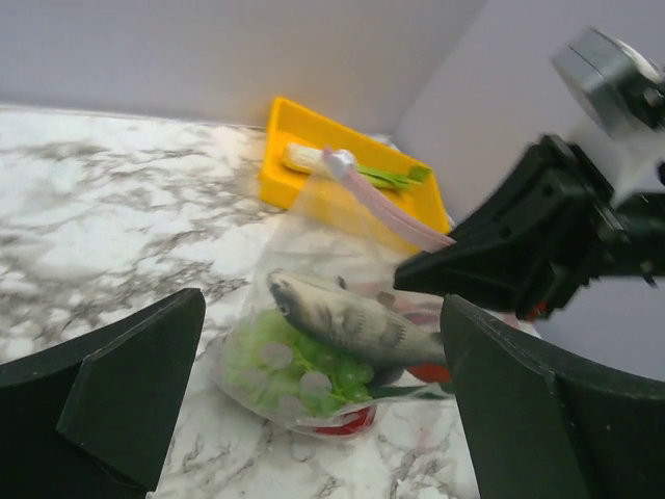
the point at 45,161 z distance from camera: 51.1 cm
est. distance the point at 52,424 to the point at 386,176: 80.8 cm
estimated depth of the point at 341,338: 31.5 cm
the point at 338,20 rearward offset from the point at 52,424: 62.6 cm
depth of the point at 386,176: 84.0 cm
